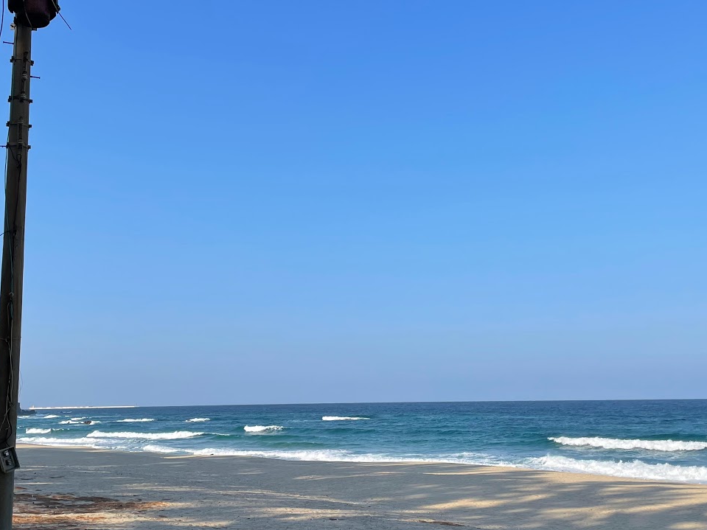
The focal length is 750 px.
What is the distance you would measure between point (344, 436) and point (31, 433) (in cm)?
2758

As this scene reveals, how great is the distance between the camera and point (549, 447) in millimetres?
41814

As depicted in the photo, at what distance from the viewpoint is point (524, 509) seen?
1567 centimetres

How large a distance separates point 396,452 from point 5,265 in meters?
33.4

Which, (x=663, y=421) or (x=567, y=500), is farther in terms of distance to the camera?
(x=663, y=421)

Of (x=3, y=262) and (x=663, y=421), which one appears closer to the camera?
(x=3, y=262)

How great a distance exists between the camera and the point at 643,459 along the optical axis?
34060 millimetres

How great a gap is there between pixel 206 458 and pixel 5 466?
81.8 ft

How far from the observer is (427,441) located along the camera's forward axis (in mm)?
47635

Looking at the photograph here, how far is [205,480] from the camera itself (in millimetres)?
19787

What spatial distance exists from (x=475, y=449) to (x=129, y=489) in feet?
92.5

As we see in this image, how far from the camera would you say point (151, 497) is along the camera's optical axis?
14808mm

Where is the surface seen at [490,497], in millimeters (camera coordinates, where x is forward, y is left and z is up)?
(17663, -3274, -5575)

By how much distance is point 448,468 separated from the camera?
26.4m

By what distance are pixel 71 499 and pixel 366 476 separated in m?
10.9

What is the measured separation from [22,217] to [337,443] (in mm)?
40455

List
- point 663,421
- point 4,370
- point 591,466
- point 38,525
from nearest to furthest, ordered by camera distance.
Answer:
point 4,370
point 38,525
point 591,466
point 663,421

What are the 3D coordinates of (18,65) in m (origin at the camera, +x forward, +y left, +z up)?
(7.13, 3.13, 1.85)

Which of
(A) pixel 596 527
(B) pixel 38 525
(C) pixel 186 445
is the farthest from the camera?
(C) pixel 186 445

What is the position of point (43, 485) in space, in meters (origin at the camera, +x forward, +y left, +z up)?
(17.17, 7.24, -5.15)

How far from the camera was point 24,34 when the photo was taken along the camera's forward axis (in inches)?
282

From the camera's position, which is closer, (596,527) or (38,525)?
(38,525)

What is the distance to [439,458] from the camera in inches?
1372
